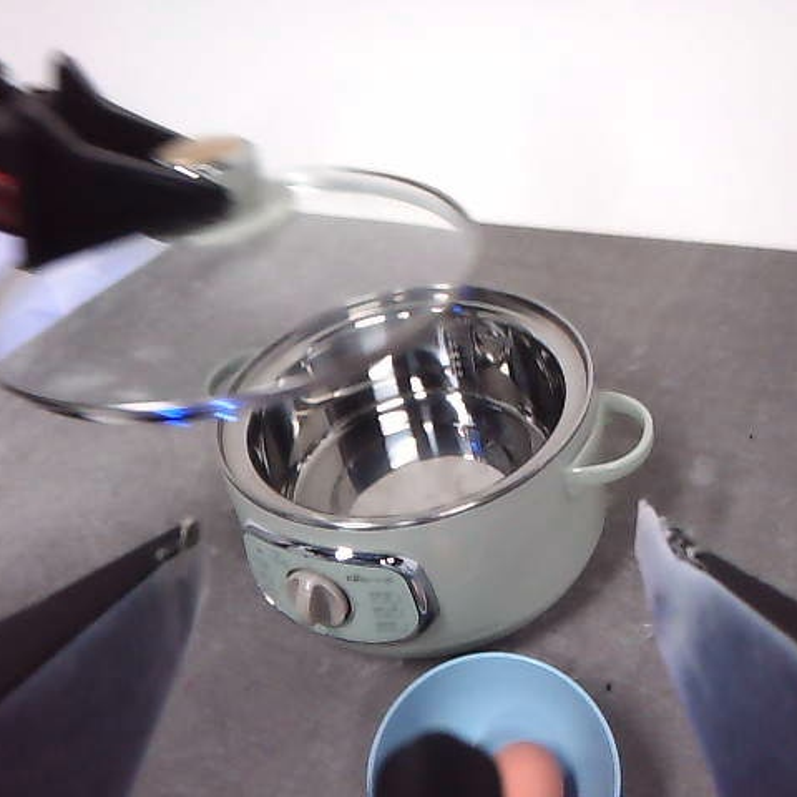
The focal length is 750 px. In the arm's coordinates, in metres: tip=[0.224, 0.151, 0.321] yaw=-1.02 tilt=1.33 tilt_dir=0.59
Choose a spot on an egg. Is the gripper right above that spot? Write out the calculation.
Egg: pixel (528, 772)
Spot straight below the gripper: below the picture
Gap right in the picture ≈ 0.019 m
Gap up in the picture ≈ 0.101 m
Picture right, in the arm's axes = (cos(yaw), sin(yaw)) = (cos(-1.02), sin(-1.02)) = (0.523, -0.852)
Picture up, in the arm's axes = (-sin(yaw), cos(yaw)) = (0.852, 0.523)
Move = gap right × picture right + gap up × picture up = 0.019 × (0.523, -0.852) + 0.101 × (0.852, 0.523) = (0.096, 0.037) m
Target = tip + move = (0.224, 0.151) + (0.096, 0.037) = (0.320, 0.188) m
Distance to move = √(0.096² + 0.037²) = 0.103 m
Lined up (within 0.02 m)? 0.103 ≥ 0.02, so no
